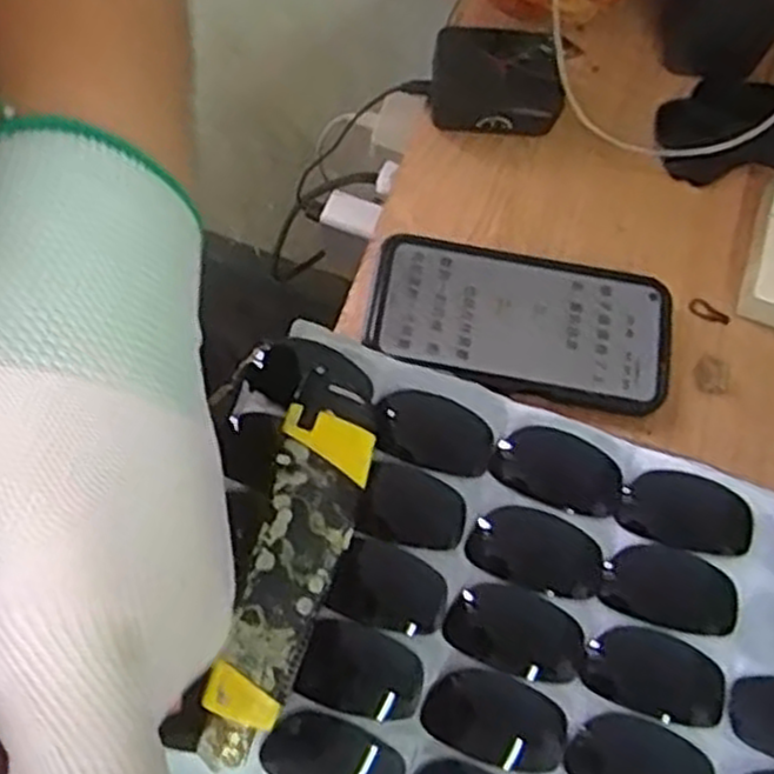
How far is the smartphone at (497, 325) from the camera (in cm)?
48.8
